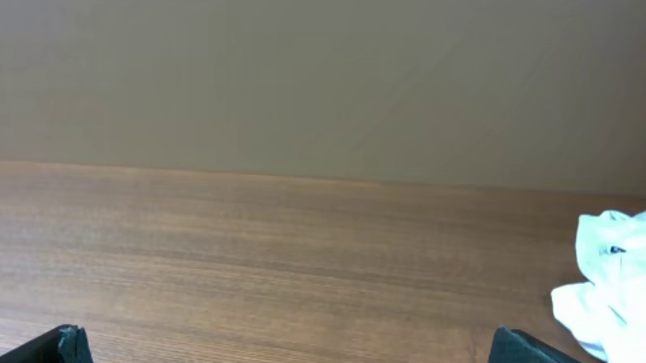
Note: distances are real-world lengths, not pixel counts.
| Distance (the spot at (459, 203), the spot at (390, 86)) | 17.3 cm |
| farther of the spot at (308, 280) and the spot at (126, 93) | The spot at (126, 93) |
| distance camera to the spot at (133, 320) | 36.1 cm |
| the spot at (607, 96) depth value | 54.1 cm |
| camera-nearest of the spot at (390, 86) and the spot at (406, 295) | The spot at (406, 295) |
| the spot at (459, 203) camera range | 56.7 cm |
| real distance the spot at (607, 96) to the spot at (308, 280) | 42.0 cm |
